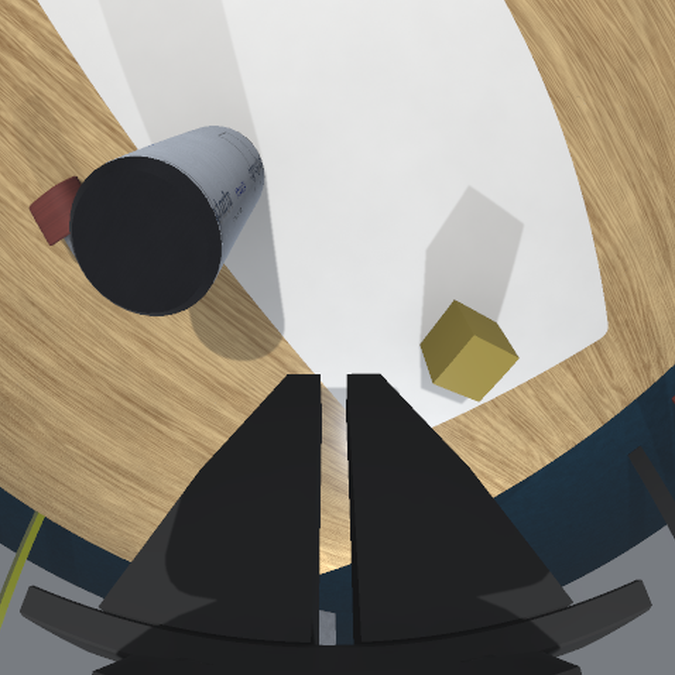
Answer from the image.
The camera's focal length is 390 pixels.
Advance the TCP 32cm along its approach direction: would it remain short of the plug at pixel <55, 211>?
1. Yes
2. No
2
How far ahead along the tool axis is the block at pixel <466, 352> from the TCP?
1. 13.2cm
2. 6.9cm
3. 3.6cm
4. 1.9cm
1
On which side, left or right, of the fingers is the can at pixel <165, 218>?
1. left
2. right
1
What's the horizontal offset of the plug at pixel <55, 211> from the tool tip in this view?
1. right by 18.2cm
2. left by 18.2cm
2
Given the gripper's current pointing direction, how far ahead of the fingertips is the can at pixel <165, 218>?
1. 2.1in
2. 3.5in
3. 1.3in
1
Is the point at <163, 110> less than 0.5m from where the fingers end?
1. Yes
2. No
1
